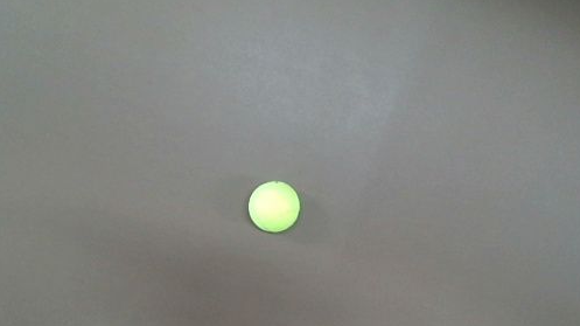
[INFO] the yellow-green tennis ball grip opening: 64 mm.
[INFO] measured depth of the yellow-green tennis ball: 572 mm.
